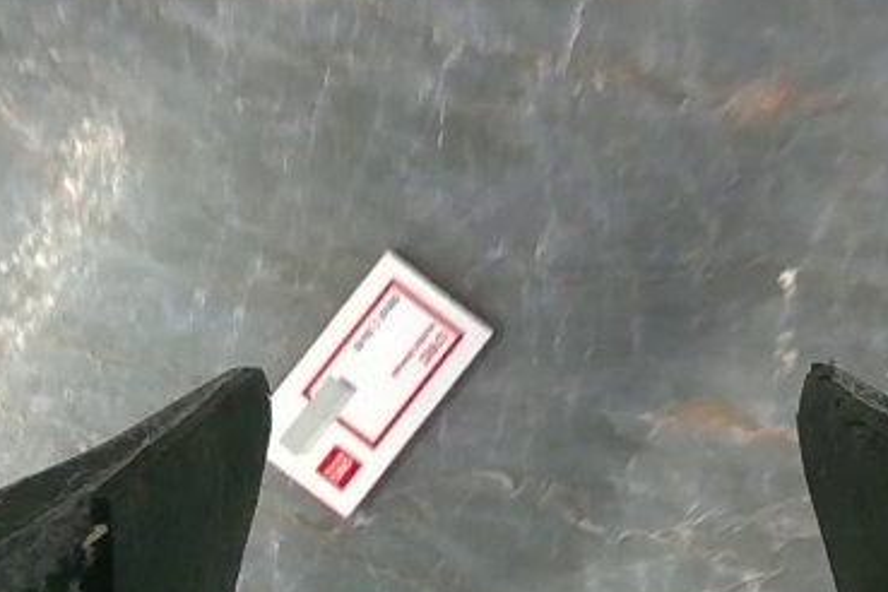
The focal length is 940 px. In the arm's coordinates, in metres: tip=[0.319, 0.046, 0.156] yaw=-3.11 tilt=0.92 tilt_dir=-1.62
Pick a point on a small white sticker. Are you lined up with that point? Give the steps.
Small white sticker: at (395, 347)
Spot straight below the gripper: (487, 349)
Error right in the image ≈ -0.027 m
Error up in the image ≈ 0.001 m
Image right, in the arm's axes = (cos(yaw), sin(yaw)) = (cos(-3.11), sin(-3.11)) = (-1.000, -0.032)
Image up, in the arm's axes = (-sin(yaw), cos(yaw)) = (0.032, -1.000)
Move = error right * image right + error up * image up = -0.027 * (-1.000, -0.032) + 0.001 * (0.032, -1.000) = (0.027, 0.000) m
Target = tip + move = (0.319, 0.046) + (0.027, 0.000) = (0.346, 0.046) m
Distance to move = sqrt(0.027^2 + 0.000^2) = 0.027 m
Lined up (within 0.02 m)? 0.027 >= 0.02, so no
